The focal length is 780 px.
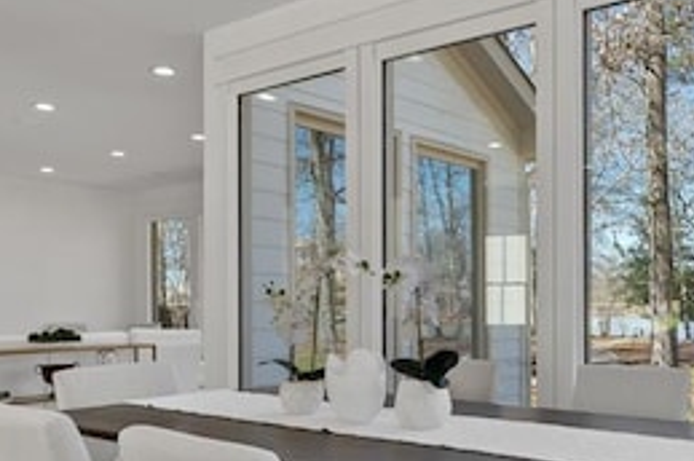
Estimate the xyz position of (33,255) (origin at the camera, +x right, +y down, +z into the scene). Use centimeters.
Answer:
(-394, 41, 1150)

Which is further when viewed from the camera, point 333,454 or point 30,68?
point 30,68

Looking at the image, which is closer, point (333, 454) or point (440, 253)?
point (333, 454)

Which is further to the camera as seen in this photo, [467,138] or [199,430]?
[467,138]

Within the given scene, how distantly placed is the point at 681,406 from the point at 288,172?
10.4ft

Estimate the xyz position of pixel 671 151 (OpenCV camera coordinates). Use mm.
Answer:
(1413, -353, 3233)

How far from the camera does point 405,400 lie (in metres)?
2.38

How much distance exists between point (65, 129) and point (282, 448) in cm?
694

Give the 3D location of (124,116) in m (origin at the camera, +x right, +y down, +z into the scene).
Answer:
(-1.90, -0.98, 7.88)

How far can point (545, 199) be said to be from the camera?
3554 mm

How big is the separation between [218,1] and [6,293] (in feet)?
24.7

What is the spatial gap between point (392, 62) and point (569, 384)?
2.05 m

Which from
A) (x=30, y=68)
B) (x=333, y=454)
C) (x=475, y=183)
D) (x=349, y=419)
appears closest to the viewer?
(x=333, y=454)

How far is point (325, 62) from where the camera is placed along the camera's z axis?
4.77 m

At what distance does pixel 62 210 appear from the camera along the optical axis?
38.9 ft

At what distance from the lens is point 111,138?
8.83 m

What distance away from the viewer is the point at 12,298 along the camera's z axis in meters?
11.3

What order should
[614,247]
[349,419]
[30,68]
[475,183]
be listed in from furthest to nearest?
[30,68]
[475,183]
[614,247]
[349,419]

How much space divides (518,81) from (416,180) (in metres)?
0.84

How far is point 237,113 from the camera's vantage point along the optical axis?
5.40 m

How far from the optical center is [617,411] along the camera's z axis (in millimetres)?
2742

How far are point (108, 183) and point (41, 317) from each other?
78.8 inches

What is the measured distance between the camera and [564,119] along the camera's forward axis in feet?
11.6
